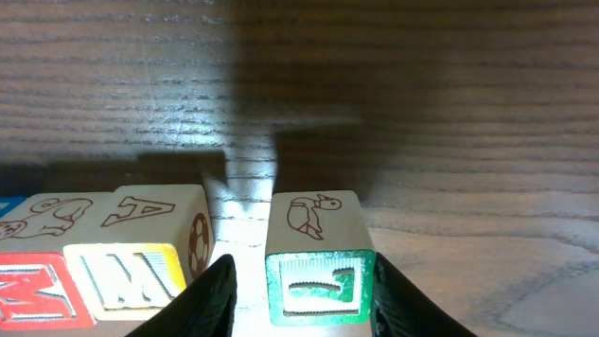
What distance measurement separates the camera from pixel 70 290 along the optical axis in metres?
0.09

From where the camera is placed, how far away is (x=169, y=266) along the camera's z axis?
0.08 meters

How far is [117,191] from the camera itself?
0.10 meters

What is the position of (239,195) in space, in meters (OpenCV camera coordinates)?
(-0.021, 0.009, 0.108)

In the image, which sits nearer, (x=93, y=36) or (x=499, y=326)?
(x=93, y=36)

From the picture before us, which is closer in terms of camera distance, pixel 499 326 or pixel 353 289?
pixel 353 289

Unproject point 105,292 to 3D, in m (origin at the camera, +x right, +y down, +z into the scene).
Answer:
(-0.055, 0.035, 0.086)

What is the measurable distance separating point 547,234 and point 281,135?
11.2cm

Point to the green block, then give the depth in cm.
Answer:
(319, 258), 8.1 cm

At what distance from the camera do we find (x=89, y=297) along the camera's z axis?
0.283ft

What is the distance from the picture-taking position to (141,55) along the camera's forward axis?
86mm

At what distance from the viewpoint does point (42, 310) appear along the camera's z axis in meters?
0.09

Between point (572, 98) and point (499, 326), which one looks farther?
point (499, 326)

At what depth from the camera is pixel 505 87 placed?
0.09 meters

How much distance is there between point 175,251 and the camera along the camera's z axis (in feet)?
0.26

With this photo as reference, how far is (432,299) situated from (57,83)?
0.531 ft

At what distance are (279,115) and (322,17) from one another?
0.099 ft

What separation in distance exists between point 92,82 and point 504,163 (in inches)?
5.32
